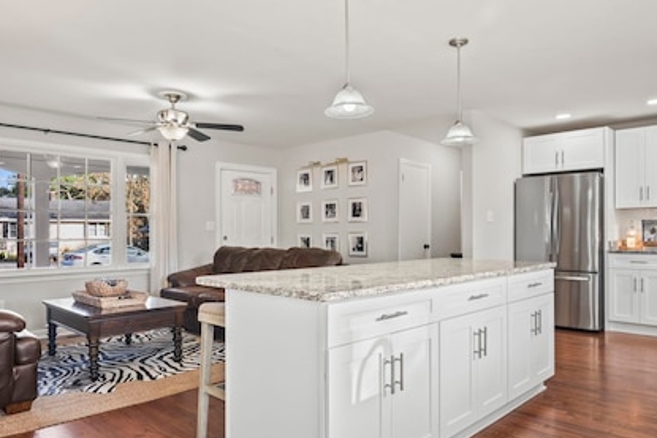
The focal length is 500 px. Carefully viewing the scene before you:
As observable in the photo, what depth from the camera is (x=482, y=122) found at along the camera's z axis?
514 centimetres

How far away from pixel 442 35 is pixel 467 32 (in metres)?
0.16

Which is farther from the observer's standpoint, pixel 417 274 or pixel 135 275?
pixel 135 275

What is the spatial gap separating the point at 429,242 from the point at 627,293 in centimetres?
245

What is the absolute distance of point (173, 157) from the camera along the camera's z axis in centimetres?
605

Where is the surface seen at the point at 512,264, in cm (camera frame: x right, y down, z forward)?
(116, 29, 310)

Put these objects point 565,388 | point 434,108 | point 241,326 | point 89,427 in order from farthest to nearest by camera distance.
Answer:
point 434,108 → point 565,388 → point 89,427 → point 241,326

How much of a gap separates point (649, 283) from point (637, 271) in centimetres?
17

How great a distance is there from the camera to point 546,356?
10.8 ft

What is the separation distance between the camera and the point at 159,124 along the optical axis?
4443 mm

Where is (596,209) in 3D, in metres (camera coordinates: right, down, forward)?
(2.83, -0.10, 5.18)

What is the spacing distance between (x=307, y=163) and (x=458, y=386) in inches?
198

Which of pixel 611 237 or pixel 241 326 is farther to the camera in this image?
pixel 611 237

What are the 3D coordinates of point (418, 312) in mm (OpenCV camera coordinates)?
(401, 415, 2175)

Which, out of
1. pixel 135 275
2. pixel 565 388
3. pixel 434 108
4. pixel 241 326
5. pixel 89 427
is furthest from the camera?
pixel 135 275

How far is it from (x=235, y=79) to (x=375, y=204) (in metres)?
2.78

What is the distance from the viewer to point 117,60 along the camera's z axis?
3630 millimetres

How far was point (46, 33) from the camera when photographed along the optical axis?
10.4 feet

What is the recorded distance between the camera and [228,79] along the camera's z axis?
13.4 ft

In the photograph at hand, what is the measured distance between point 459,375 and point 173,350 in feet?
9.62

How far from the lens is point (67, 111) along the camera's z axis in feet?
17.0

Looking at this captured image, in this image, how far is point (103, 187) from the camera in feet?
19.0

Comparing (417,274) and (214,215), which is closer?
(417,274)
